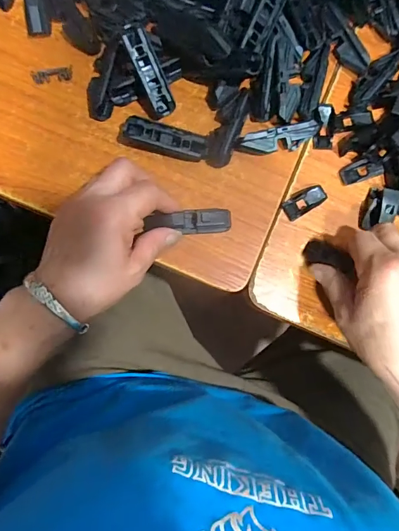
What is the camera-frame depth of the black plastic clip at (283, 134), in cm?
35.6
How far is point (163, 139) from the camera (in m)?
0.34
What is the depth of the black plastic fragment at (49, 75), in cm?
35.4
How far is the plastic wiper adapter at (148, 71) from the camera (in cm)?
34.3
